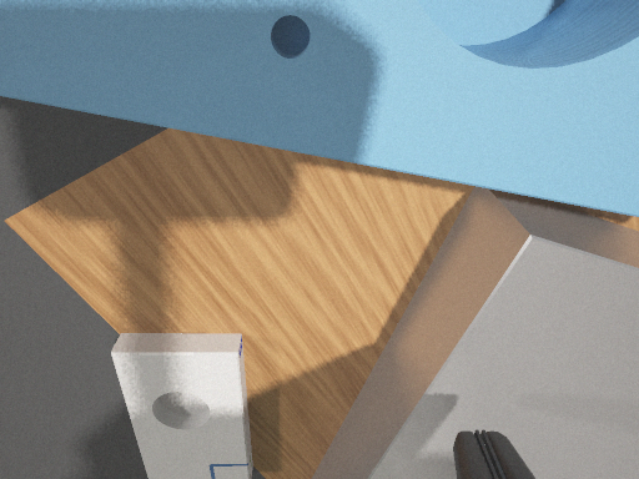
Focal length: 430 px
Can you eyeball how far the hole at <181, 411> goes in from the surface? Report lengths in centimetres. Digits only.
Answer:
0.6
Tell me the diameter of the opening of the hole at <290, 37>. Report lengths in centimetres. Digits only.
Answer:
0.6
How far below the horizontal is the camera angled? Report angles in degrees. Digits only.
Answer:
60
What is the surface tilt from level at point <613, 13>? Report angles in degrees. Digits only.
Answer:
90
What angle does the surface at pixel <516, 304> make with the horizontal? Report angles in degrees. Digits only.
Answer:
0
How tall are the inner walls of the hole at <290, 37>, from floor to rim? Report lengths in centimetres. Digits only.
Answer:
0.4
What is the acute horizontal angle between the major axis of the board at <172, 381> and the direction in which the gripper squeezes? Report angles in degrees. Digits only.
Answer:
90
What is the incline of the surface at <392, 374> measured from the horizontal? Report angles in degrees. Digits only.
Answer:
90
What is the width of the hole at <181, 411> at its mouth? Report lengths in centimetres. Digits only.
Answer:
1.9
